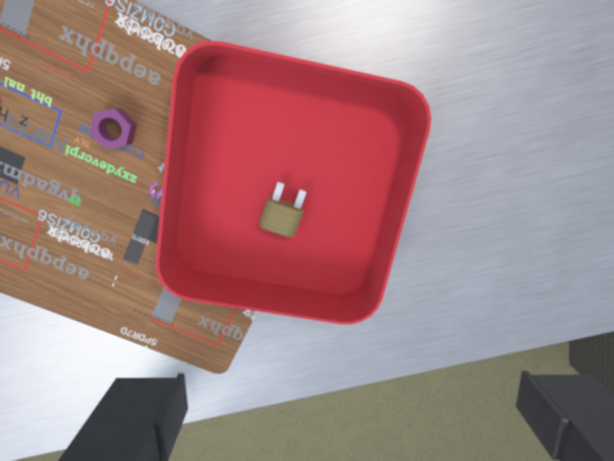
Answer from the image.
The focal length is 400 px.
**distance camera pixel (4, 167)
I need it in inches. Roughly is fine.**
15 inches.

**The bin near (297, 146) closer than 10 inches to the lens?**
No.

**depth from camera for the charger near (282, 213)
I need it in inches. Roughly is fine.**
15 inches.

**Distance of the nut near (103, 133) from the lens? I need it in inches. Roughly is fine.**
14 inches.

**please estimate depth for pixel (346, 126)
I need it in inches. Roughly is fine.**
15 inches.

**Find the depth of pixel (139, 211). I need it in inches. Roughly is fine.**
16 inches.

**Give me the depth of pixel (430, 246). I need it in inches. Roughly is fine.**
17 inches.

**Which lies at a shorter distance from the camera: pixel (357, 315) or pixel (203, 384)?**
Pixel (357, 315).

